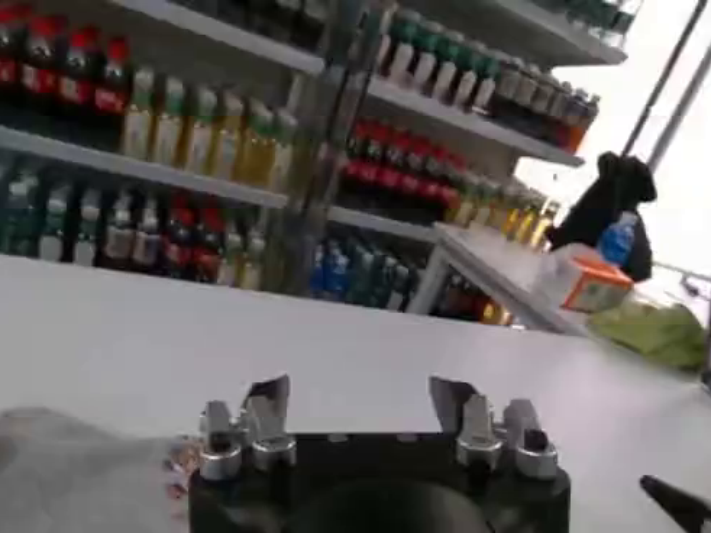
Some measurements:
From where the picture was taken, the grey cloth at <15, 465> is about 9.9 in away.
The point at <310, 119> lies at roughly 49.0 in from the camera.
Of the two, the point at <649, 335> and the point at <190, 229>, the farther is the point at <190, 229>.
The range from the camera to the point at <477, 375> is 21.9 in.
